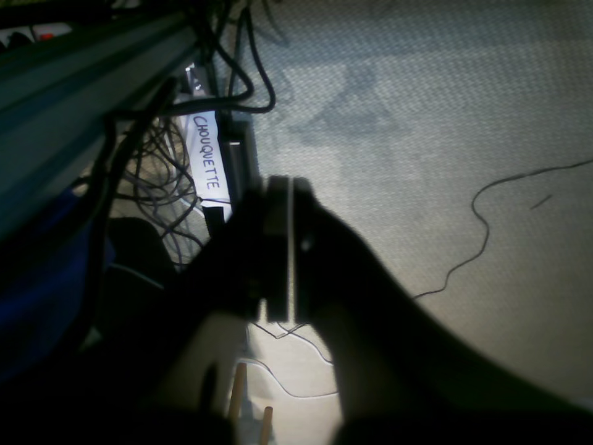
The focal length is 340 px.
- Distance from camera to the spot at x=311, y=93: does it exceed 1000 mm?
- no
- I'm trying to tell which is farther from the camera, the spot at x=327, y=102 or the spot at x=592, y=236.
- I'd go with the spot at x=592, y=236.
- Which of the two, the spot at x=540, y=48 or the spot at x=405, y=209, is further from the camera?
- The spot at x=405, y=209, I'd say.
- Estimate how far from the lens the spot at x=565, y=282 is. A rough figure will do.
- It's 822 mm away.
